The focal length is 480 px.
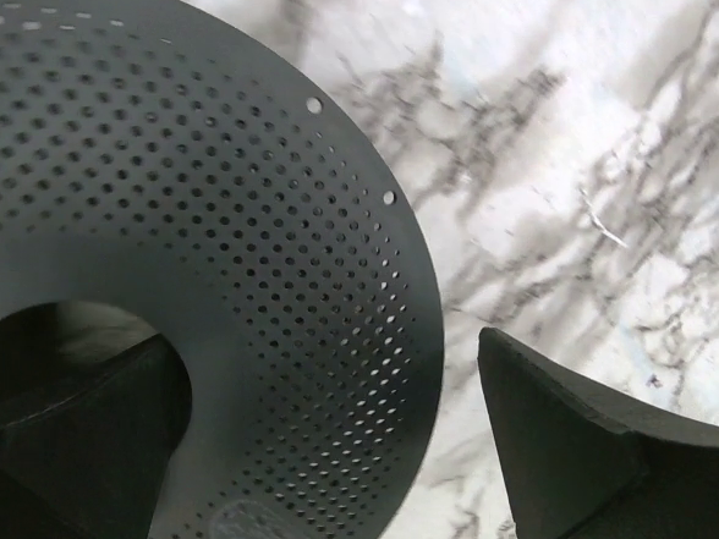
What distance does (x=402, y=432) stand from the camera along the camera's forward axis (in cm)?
14.6

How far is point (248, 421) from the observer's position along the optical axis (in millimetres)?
134

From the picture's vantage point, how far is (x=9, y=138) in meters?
0.107

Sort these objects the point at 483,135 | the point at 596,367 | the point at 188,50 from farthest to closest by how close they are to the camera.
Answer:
the point at 596,367, the point at 483,135, the point at 188,50

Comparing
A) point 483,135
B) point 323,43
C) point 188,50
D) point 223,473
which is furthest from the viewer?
point 483,135

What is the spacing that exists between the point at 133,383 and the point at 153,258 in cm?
3.1

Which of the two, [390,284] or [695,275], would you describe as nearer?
[390,284]

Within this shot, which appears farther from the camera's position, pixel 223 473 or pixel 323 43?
pixel 323 43

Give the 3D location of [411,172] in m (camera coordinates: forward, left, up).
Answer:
(0.195, -0.021, 0.039)

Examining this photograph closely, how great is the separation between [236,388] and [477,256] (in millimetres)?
124

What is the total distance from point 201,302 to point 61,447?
0.162 ft

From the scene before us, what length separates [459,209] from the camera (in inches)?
8.05

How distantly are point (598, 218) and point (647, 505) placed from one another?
185 millimetres

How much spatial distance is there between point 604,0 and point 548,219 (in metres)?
0.092

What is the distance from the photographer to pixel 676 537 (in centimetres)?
6.0

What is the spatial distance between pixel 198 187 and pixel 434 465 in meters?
0.182

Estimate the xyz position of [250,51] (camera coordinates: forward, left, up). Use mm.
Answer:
(116, 26, 52)

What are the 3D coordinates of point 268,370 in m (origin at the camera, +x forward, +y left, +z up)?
(0.132, 0.025, -0.028)

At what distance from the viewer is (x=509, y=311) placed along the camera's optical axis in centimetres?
22.3

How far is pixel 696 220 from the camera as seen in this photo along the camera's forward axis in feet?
0.782

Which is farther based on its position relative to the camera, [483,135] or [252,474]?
[483,135]

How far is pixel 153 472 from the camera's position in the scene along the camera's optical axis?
0.118 m

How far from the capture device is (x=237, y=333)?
12.9cm
